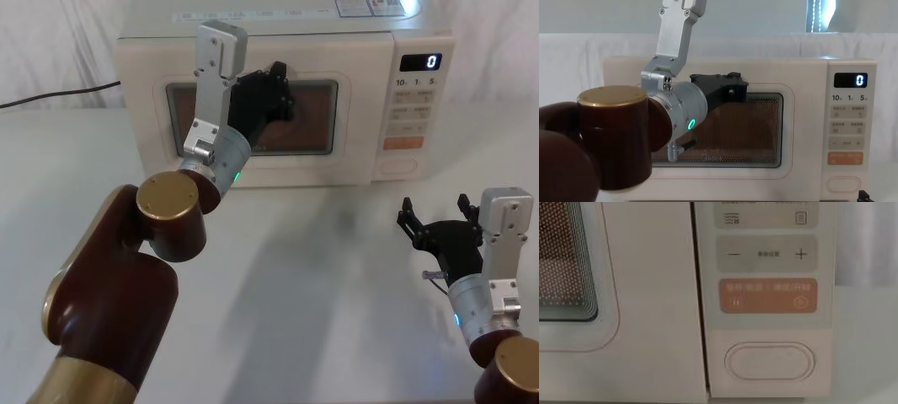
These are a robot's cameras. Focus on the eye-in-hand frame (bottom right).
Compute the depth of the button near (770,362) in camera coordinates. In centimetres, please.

28.6 centimetres.

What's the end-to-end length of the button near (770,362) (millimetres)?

58 millimetres.

